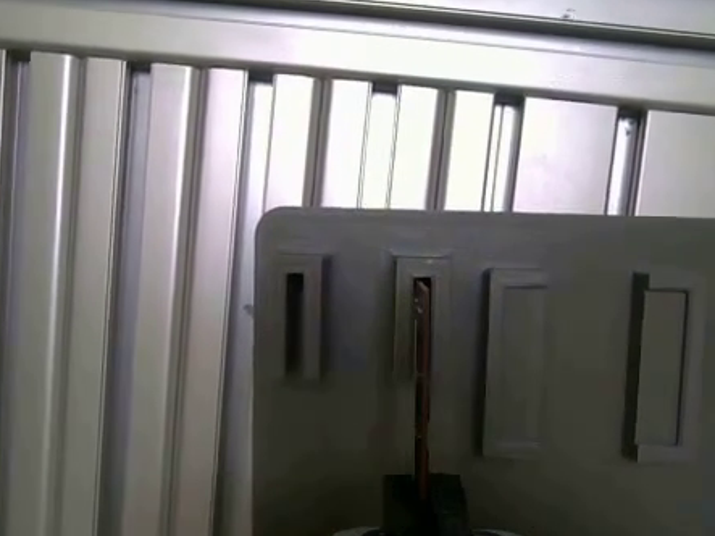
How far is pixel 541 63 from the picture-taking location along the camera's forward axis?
0.668ft

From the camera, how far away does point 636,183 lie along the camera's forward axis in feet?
0.67

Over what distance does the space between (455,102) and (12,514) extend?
204mm

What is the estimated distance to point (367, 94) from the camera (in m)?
0.21

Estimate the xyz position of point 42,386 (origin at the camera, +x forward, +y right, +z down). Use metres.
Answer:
(0.214, -0.106, 0.040)

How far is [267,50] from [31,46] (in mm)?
77

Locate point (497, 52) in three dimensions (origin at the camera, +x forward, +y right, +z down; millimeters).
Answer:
(204, 44, -68)

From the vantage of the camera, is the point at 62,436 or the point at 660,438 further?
the point at 62,436

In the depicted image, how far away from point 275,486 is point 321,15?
152 millimetres

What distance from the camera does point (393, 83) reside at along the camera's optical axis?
8.14 inches

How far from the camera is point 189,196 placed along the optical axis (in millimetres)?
210

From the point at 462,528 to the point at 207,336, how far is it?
0.380 feet

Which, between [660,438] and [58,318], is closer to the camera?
[660,438]

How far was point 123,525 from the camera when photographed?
214 millimetres

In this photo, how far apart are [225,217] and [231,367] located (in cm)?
4.9

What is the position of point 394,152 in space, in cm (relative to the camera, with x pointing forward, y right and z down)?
(20.7, 1.2, -3.7)

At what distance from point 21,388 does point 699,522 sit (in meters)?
0.23

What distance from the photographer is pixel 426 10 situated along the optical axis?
20.4 centimetres

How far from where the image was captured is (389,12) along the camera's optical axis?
0.675 feet

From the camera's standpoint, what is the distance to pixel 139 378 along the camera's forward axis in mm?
212
